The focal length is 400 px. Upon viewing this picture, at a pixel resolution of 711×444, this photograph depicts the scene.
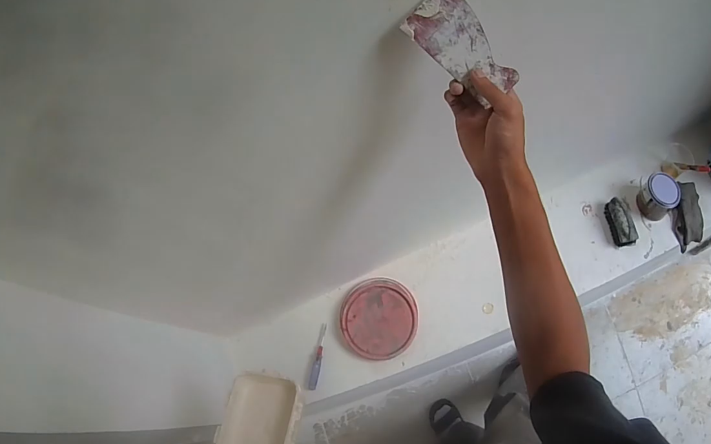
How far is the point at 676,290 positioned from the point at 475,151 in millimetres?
1436

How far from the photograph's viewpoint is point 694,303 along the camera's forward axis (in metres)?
1.14

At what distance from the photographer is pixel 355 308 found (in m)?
0.92

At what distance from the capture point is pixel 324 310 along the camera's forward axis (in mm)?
982

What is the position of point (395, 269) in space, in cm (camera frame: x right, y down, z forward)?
(9.7, 11.5, 95.6)

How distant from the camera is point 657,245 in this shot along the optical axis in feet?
2.64

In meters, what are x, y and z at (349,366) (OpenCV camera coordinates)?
(-0.015, 0.335, 0.883)

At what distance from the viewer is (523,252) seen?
14.74 inches

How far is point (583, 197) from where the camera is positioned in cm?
90.3

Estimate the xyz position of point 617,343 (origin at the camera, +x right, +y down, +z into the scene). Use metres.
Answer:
(0.981, 0.418, 1.194)

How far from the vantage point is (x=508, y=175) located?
0.38m

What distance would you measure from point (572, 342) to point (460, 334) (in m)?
0.54

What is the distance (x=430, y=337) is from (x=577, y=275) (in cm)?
39.3

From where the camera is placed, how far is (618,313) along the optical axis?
4.077 ft

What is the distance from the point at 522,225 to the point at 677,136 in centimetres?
93.3

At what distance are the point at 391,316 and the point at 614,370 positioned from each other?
37.70 inches

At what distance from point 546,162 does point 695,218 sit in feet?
1.49

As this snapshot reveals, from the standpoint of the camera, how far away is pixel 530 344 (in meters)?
0.36
